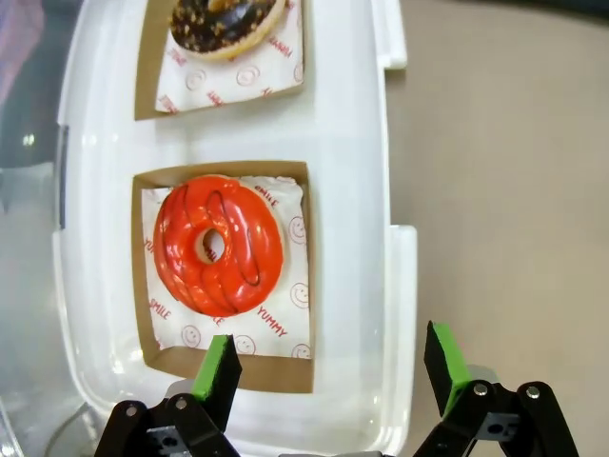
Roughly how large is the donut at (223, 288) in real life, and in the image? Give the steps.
True span ≈ 8.8 cm
Edges: (218, 175), (218, 316)
Apparent span = 316 − 175 = 141 px
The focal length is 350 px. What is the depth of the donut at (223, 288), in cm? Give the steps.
Distance from the camera = focal length × true span / apparent span = 350 × 8.8 / 141 = 21.8 cm
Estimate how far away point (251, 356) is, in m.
0.238
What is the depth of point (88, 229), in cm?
27.5
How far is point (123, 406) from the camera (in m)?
0.088
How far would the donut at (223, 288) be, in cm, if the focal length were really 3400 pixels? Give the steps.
Distance from the camera = focal length × true span / apparent span = 3400 × 8.8 / 141 = 212.2 cm
